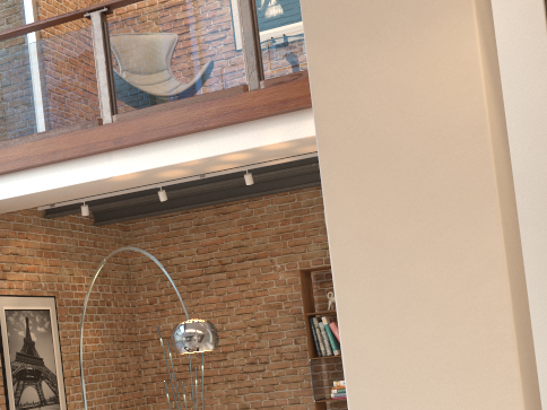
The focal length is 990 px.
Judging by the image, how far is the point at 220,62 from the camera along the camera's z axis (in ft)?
23.3

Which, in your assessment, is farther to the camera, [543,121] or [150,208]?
[150,208]

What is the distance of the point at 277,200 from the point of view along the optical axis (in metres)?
9.94

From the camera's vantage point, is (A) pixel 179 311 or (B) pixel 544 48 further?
(A) pixel 179 311

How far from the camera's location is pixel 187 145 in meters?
7.14

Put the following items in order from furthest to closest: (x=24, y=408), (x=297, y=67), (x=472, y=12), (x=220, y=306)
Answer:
(x=220, y=306)
(x=24, y=408)
(x=297, y=67)
(x=472, y=12)

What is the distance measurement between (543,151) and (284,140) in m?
1.71

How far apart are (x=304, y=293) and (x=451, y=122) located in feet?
22.5

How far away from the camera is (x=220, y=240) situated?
10.1 meters

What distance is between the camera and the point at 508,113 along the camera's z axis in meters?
6.27

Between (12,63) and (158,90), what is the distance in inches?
51.0

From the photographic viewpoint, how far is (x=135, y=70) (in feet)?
24.0

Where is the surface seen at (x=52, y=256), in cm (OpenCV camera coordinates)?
(-204, 47, 899)

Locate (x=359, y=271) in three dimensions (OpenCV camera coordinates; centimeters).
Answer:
(23, 18, 264)

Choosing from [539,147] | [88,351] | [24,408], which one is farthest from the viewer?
[88,351]

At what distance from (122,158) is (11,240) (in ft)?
5.61

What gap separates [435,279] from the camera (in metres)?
2.57

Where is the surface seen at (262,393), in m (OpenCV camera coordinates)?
(-0.10, 1.89, 9.79)

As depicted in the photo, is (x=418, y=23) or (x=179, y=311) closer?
(x=418, y=23)

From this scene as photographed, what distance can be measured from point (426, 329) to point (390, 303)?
0.38 feet

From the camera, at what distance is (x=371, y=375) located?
2.59 meters

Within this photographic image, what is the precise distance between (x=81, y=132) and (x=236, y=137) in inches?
47.2

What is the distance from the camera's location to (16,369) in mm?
8079
